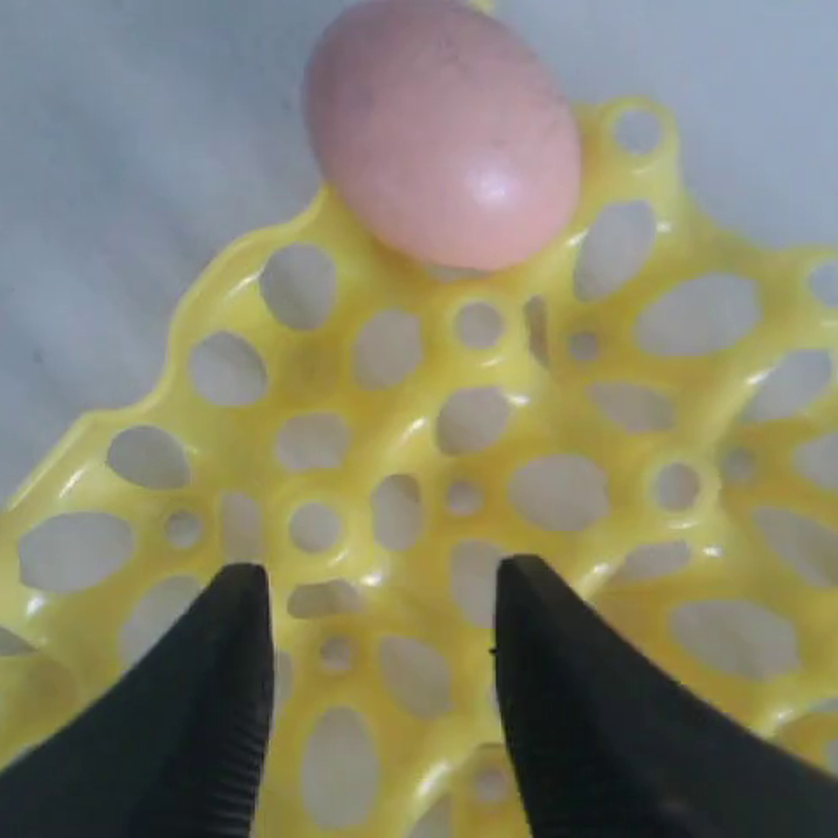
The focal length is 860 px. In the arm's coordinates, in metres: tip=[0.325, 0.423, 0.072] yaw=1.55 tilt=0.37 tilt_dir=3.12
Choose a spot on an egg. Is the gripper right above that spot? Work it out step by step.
Egg: at (446, 131)
Going straight down, the gripper lands at: (369, 524)
Error right in the image ≈ 0.010 m
Error up in the image ≈ 0.079 m
Image right, in the arm's axes = (cos(yaw), sin(yaw)) = (cos(1.55), sin(1.55)) = (0.021, 1.000)
Image up, in the arm's axes = (-sin(yaw), cos(yaw)) = (-1.000, 0.021)
Move = error right × image right + error up × image up = 0.010 × (0.021, 1.000) + 0.079 × (-1.000, 0.021) = (-0.079, 0.012) m
New position = tip + move = (0.325, 0.423) + (-0.079, 0.012) = (0.246, 0.435) m
Distance to move = √((-0.079)² + 0.012²) = 0.080 m
Lined up (within 0.02 m)? 0.080 ≥ 0.02, so no
